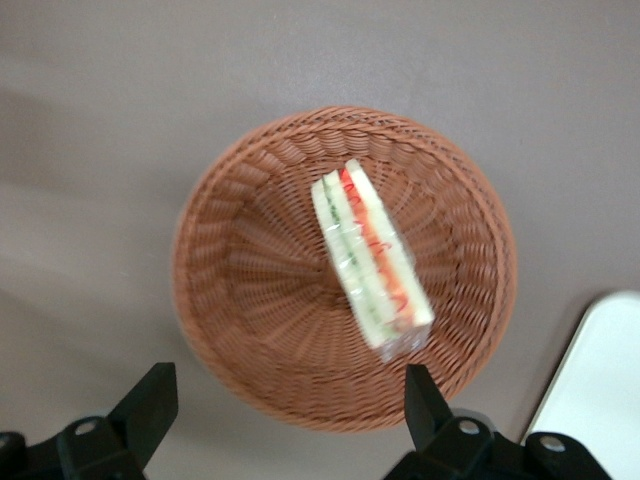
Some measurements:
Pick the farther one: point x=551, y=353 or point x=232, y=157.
Point x=551, y=353.
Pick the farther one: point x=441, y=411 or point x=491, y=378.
Point x=491, y=378.
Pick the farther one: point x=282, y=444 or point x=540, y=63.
Point x=282, y=444.
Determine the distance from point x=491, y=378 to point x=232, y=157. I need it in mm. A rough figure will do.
341 millimetres.
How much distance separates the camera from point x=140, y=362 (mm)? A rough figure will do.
423 millimetres.
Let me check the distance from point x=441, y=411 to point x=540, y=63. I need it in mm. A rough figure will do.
334 millimetres.
